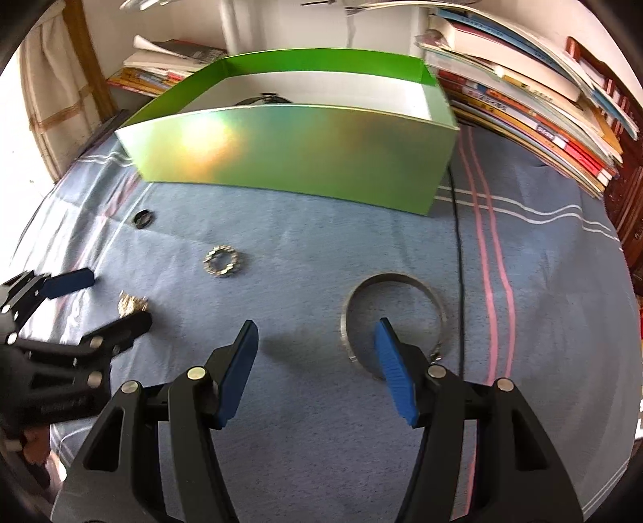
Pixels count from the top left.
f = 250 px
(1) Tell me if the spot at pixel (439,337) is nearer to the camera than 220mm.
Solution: Yes
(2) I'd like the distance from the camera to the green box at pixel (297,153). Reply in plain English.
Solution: 146mm from the camera.
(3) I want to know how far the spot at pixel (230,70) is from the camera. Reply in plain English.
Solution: Estimated at 259mm.
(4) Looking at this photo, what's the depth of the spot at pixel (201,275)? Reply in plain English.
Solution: Maybe 150mm.
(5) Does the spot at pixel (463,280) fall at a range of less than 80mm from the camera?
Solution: No
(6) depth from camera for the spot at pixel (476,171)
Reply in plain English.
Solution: Close to 189mm.
